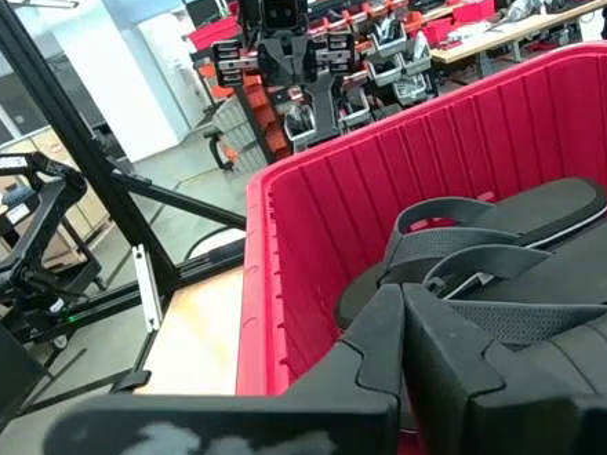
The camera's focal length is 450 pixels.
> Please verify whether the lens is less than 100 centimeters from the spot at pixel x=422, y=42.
No.
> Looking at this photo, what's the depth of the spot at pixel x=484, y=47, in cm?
226.2 centimeters.
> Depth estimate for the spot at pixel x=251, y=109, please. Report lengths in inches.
113.9 inches.
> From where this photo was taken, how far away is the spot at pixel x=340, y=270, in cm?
57.9 centimeters.
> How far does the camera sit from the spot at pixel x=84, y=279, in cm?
364.3 centimeters.
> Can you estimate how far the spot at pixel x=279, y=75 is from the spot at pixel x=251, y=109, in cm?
242.0 centimeters.
